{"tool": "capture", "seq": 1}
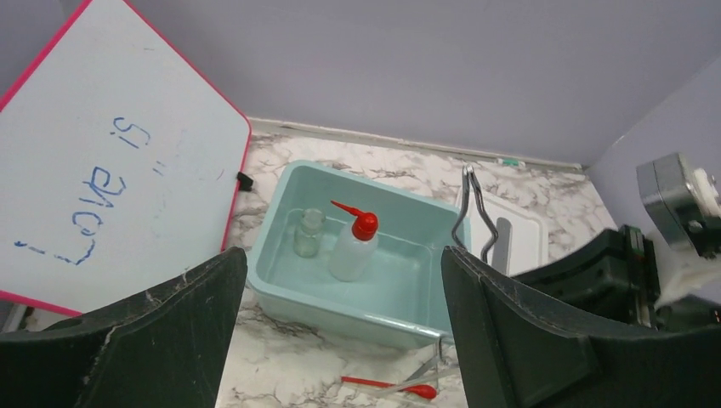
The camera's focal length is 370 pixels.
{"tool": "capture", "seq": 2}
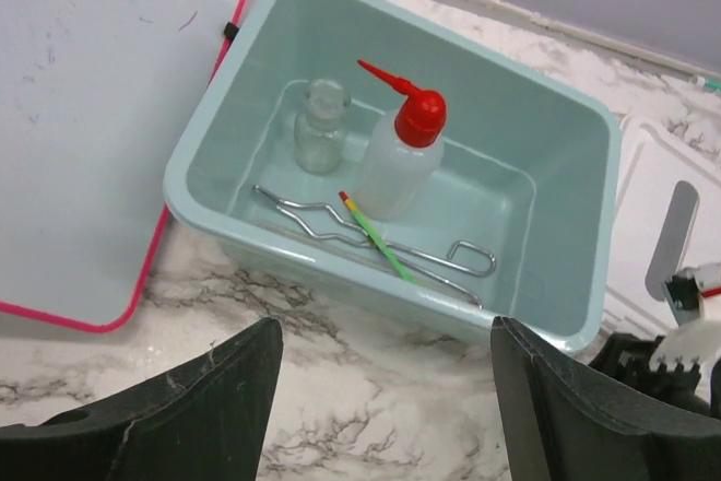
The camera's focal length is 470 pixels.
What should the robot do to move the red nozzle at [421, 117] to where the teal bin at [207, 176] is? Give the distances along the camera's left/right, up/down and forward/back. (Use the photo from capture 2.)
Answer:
left: 139 millimeters, down: 46 millimeters, back: 25 millimeters
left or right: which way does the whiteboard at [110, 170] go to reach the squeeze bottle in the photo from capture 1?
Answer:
right
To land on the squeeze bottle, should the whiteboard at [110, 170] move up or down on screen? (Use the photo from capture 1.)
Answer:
down
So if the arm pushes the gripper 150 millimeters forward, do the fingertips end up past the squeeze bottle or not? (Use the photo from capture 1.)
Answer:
no
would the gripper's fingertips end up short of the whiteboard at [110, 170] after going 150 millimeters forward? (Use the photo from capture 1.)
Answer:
yes
